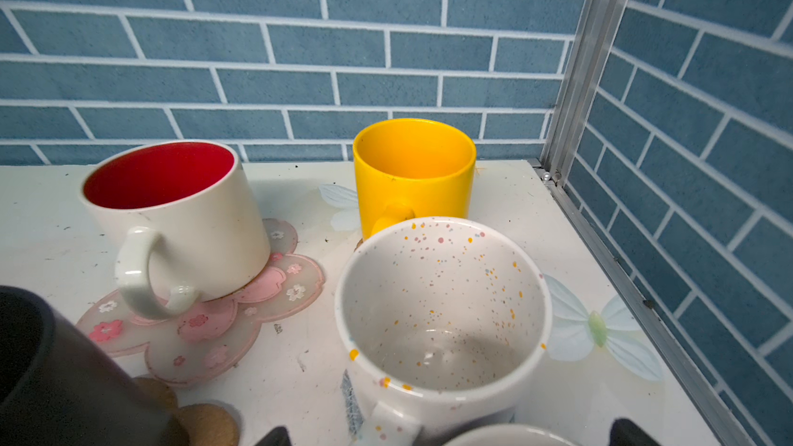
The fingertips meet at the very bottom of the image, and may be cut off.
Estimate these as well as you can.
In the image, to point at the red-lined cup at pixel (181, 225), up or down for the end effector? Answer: Up.
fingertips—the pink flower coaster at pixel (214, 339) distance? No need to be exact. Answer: 200 millimeters.
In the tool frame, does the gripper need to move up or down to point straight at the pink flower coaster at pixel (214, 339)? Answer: Down.
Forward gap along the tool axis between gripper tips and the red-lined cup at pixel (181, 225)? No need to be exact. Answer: 116 millimeters.
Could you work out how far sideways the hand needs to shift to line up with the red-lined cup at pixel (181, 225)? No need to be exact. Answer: 160 millimeters left.
